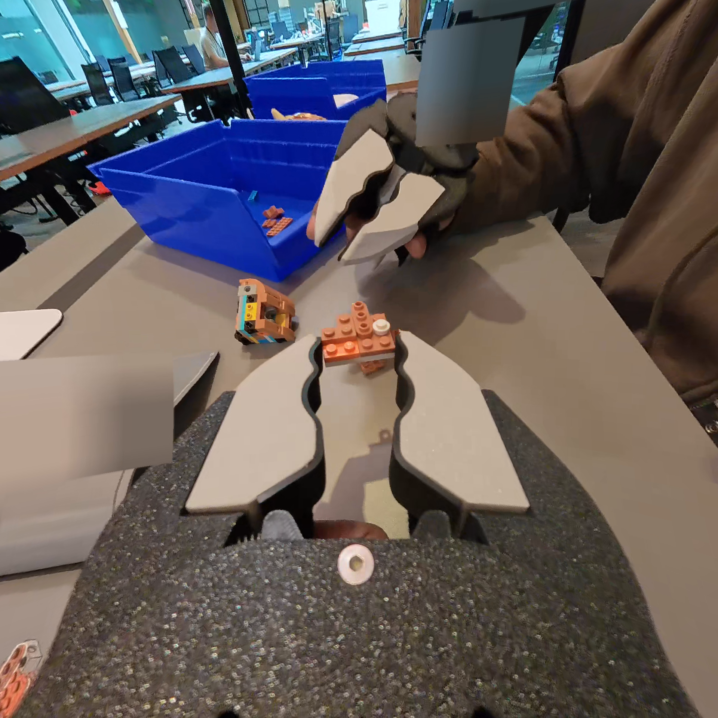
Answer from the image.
For this image, determine the depth of the small lego car at 265,318.
It's roughly 257 millimetres from the lens.
I'd like the distance from the camera to the table at 544,349.
Approximately 236 millimetres.
Is pixel 327,324 nearer to the camera than pixel 667,649, or the other way round?
Pixel 667,649 is closer to the camera.
Tell me how far into the scene pixel 644,6 sits, measured from the camera.
Its depth is about 563 millimetres.
Estimate the distance between the camera and the blue bin at 202,209.
That's 305 millimetres.
Measure how far the small lego car at 265,318 and pixel 94,12 are from each other.
Just about 7762 millimetres.
In three-dimensional space, how far apart are the table at 544,349 and the blue bin at 202,209?
Looks like 343 millimetres.
Report the depth value at the flat orange lego plate at 357,337.
Approximately 138 millimetres.
